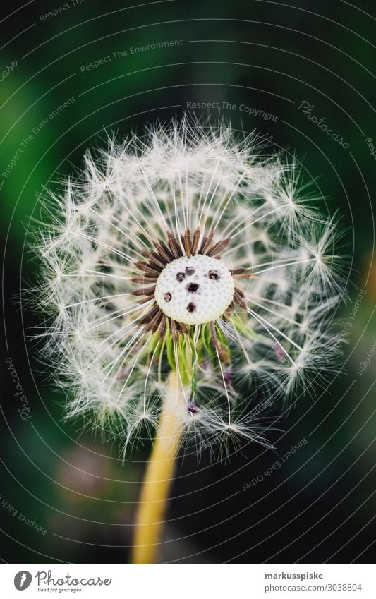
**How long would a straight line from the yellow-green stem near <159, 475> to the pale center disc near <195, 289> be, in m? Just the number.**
0.035

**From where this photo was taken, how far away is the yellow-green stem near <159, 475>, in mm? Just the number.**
99

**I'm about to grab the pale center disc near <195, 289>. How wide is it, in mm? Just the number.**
10

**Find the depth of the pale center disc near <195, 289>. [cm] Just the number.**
8.0

